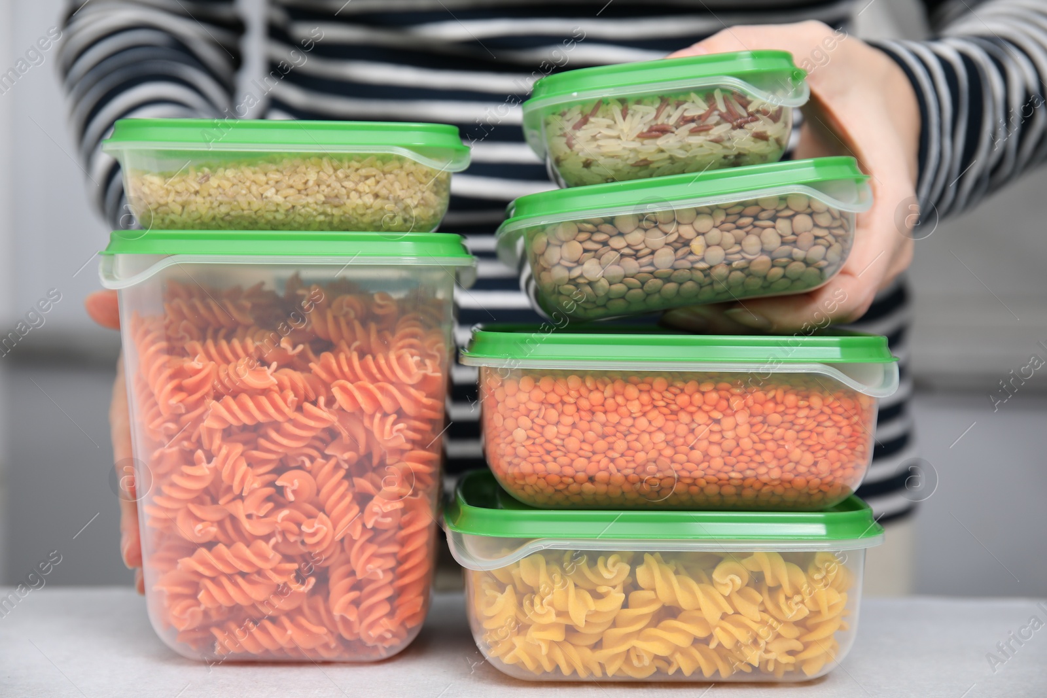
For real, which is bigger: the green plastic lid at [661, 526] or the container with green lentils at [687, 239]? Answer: That's the green plastic lid.
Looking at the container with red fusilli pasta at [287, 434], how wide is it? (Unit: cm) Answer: Around 16.0 centimetres, I'd say.
